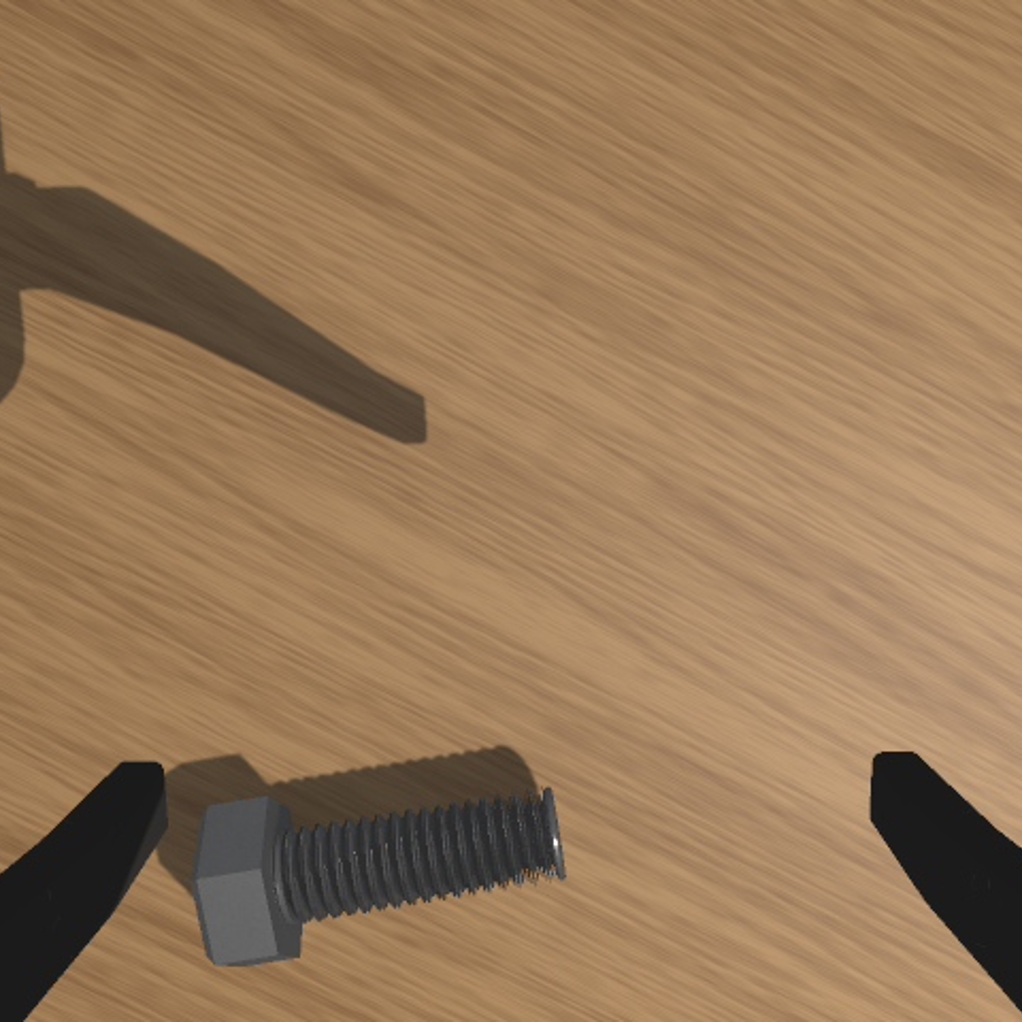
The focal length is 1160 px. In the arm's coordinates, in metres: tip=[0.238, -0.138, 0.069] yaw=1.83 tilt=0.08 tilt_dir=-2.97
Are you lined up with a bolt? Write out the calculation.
Bolt: at (352, 867)
Spot straight below the gripper: (512, 595)
Offset right in the image ≈ -0.033 m
Offset up in the image ≈ -0.051 m
Image right, in the arm's axes = (cos(yaw), sin(yaw)) = (cos(1.83), sin(1.83)) = (-0.256, 0.967)
Image up, in the arm's axes = (-sin(yaw), cos(yaw)) = (-0.967, -0.256)
Move = offset right × image right + offset up × image up = -0.033 × (-0.256, 0.967) + (-0.051) × (-0.967, -0.256) = (0.058, -0.019) m
Target = tip + move = (0.238, -0.138) + (0.058, -0.019) = (0.296, -0.157) m
Distance to move = √(0.058² + (-0.019)²) = 0.061 m
Lined up (within 0.02 m)? 0.061 ≥ 0.02, so no
